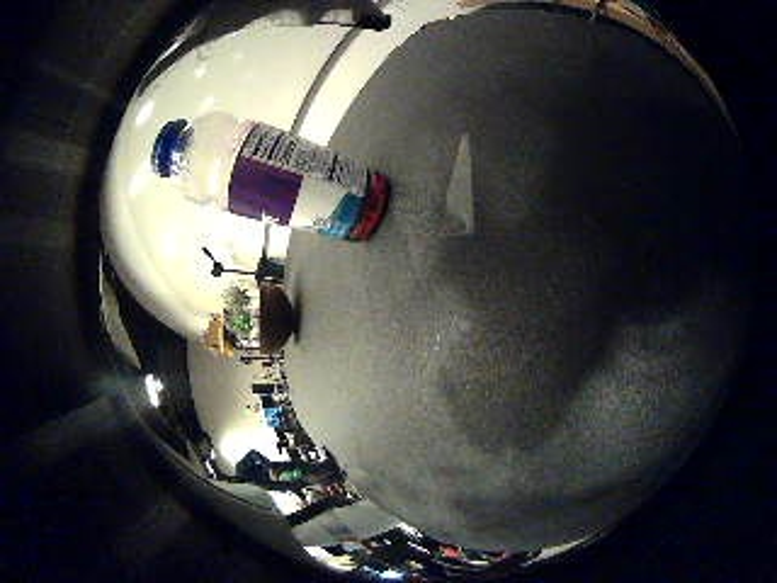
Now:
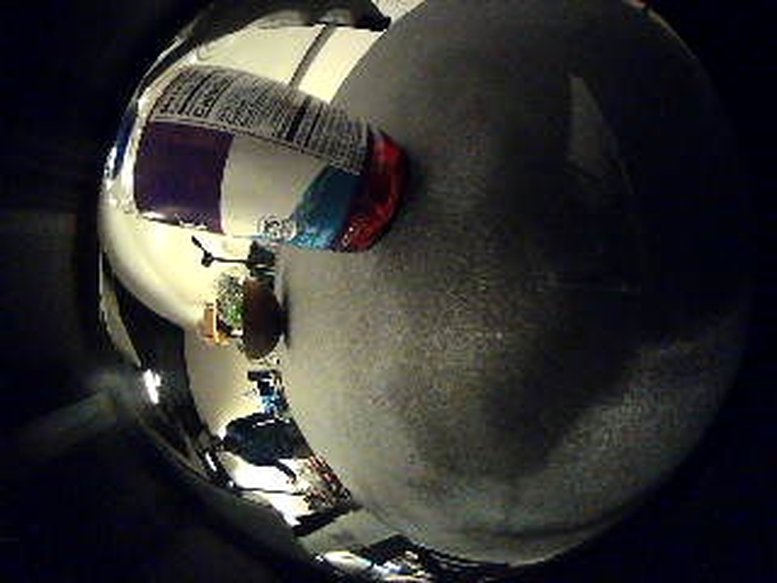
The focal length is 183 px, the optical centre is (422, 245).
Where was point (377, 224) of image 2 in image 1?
[374, 222]
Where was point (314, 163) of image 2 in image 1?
[342, 190]
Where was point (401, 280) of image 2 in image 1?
[386, 253]
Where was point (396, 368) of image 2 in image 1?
[382, 306]
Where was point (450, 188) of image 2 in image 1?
[410, 201]
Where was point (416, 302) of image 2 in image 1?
[393, 262]
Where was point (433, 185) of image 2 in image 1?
[403, 200]
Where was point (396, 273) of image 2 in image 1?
[384, 249]
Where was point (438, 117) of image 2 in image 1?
[408, 159]
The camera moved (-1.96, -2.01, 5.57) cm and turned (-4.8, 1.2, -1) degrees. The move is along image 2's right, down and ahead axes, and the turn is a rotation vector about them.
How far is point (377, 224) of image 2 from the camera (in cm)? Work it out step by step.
Match in image 1: (374, 222)
Lens distortion: small
With the camera's turn undone = (374, 222) rotated by (4.8, -1.2, 1) degrees = (370, 205)
Disparity in y = 205 - 224 = -19 px
Pixels from centre = 205 - 245 = -40 px
Depth = (focal length * move down - pixels from centre * move ahead) / disparity = (183 * (-2.01) - (-40) * 5.57) / (-19) = (-367.83 - (-222.8)) / (-19) = -145.03 / (-19) = 7.6 cm
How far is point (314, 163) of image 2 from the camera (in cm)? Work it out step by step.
Match in image 1: (342, 190)
Lens distortion: too large to triangulate
Depth by eye ≈ 4.7 cm
